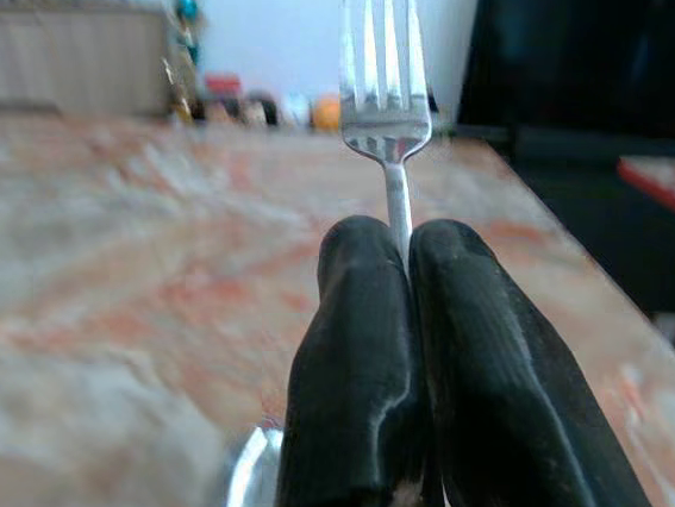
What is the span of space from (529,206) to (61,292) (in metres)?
0.473

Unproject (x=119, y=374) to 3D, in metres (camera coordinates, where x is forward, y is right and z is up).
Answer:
(0.262, -0.121, -0.067)

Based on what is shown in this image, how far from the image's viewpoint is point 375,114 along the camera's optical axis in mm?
127

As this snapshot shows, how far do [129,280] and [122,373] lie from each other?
10.4 cm

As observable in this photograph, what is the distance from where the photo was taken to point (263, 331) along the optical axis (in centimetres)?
30.4

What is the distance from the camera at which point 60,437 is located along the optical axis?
0.223 m

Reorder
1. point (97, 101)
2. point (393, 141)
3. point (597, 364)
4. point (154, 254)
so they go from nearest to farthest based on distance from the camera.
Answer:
point (393, 141) → point (597, 364) → point (154, 254) → point (97, 101)

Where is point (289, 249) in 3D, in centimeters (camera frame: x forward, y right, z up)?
(41.1, -4.2, 0.4)

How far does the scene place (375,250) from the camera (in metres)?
0.084

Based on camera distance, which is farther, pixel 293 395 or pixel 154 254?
pixel 154 254

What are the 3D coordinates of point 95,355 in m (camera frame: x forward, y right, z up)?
(0.275, -0.141, -0.059)

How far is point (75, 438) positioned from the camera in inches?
8.78

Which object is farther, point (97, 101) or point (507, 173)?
point (97, 101)

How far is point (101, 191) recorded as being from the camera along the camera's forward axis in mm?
503

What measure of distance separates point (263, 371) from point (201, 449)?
0.059 m

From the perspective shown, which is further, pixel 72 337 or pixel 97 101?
pixel 97 101

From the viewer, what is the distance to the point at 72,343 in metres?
0.283

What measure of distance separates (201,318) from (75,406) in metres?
0.092

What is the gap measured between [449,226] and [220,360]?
0.718 feet

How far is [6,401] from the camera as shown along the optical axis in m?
0.241

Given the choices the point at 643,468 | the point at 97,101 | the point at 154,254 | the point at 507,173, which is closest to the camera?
the point at 643,468

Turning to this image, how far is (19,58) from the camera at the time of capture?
0.826 m

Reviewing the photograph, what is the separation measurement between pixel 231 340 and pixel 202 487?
0.101 metres
